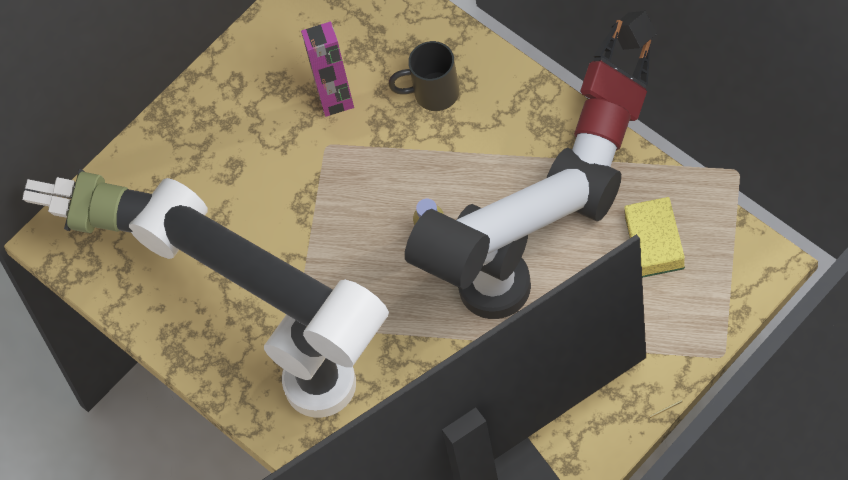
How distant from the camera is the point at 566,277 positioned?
3.770 meters

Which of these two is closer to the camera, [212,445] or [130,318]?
[130,318]

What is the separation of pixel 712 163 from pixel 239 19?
3.165 ft

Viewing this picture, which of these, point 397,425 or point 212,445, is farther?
point 212,445

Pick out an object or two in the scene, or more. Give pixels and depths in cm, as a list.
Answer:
- mug (430, 76): 394.9 cm

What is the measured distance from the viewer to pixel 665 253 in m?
3.729

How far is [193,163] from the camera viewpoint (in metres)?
3.925

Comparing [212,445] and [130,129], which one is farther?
[212,445]

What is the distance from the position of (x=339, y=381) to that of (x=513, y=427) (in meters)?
0.307

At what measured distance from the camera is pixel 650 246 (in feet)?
12.260

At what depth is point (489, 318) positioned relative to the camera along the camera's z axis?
374.5 cm

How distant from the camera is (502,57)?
3.956 metres

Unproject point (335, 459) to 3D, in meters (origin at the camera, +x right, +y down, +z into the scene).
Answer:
(-0.114, 0.283, 3.247)

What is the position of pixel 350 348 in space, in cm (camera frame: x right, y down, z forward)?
(-9.9, 14.5, 337.9)

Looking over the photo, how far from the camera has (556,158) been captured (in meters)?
3.767

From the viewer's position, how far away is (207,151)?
393.2cm

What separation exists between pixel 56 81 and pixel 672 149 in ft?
4.275

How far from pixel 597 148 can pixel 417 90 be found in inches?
12.18
